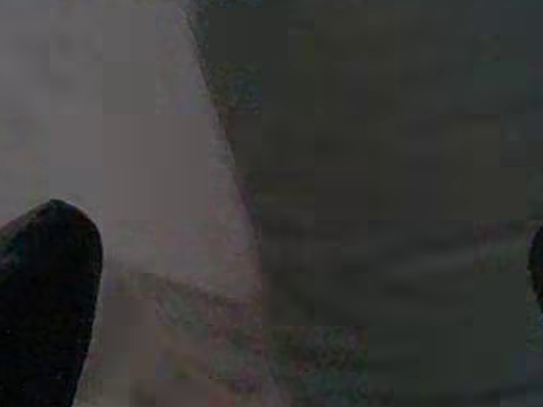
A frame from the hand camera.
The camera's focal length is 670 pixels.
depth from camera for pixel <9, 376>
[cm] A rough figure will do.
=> It's roughly 7 cm from the lens.
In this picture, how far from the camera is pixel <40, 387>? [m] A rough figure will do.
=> Roughly 0.08 m.
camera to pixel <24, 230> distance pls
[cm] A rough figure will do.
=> Depth: 9 cm.
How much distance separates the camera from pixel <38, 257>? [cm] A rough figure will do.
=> Roughly 8 cm.
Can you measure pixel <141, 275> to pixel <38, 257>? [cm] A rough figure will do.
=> About 59 cm, straight-line.
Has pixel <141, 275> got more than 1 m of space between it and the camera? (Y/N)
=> N.
